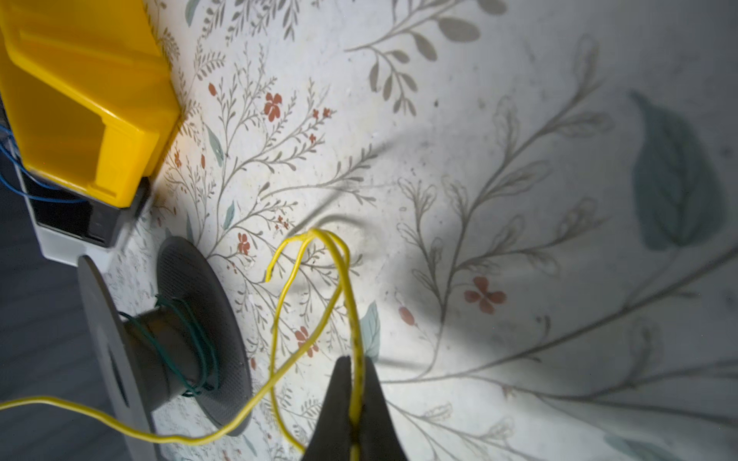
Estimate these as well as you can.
Q1. depth of the spot at pixel (256, 158)
A1. 15.2cm

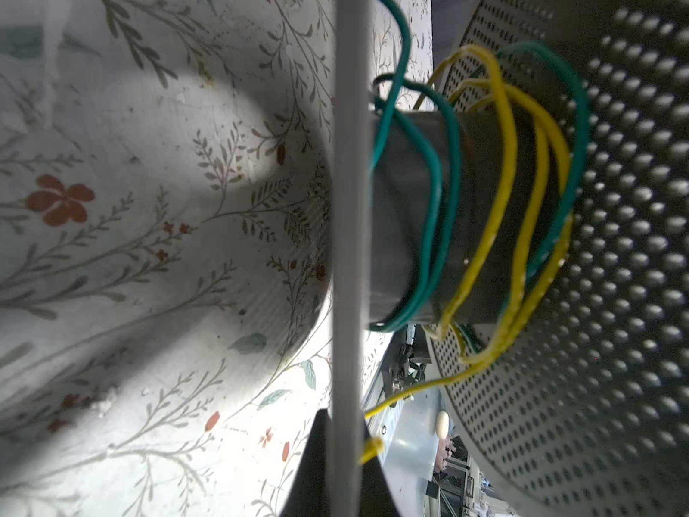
Q2. depth of the spot at pixel (57, 56)
A2. 7.8cm

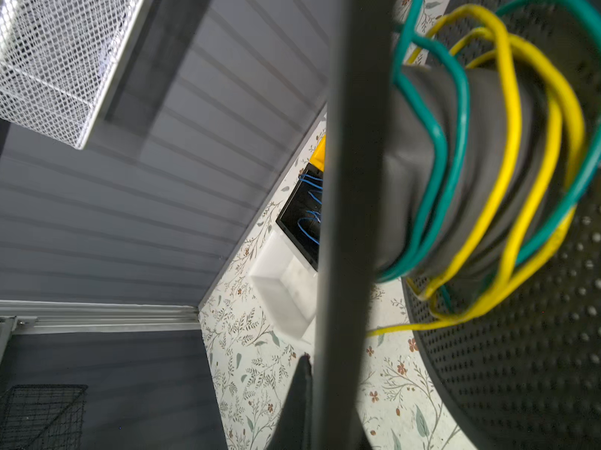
Q3. depth of the spot at pixel (315, 176)
A3. 43.6cm

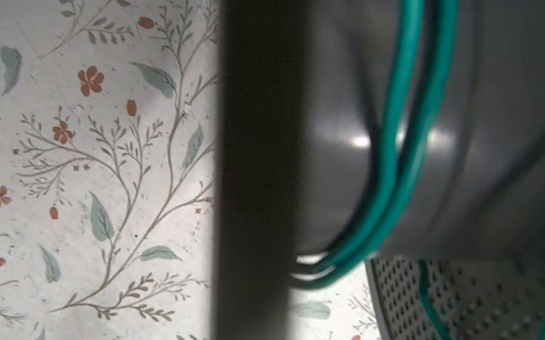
Q4. depth of the spot at pixel (75, 70)
A4. 27.5cm

